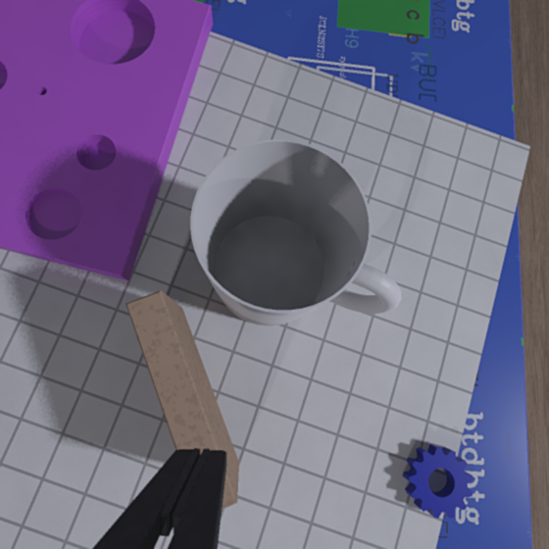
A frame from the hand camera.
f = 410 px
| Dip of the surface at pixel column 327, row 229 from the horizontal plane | 88° |
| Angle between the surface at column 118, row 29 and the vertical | 90° |
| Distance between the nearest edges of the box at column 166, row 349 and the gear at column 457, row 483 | 9.5 cm |
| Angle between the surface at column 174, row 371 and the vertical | 90° |
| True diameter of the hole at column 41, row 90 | 0.6 cm |
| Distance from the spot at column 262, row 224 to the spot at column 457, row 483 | 18.5 cm |
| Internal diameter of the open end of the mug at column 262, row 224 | 7.0 cm |
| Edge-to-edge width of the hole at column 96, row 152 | 2.3 cm |
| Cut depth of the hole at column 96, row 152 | 1.1 cm |
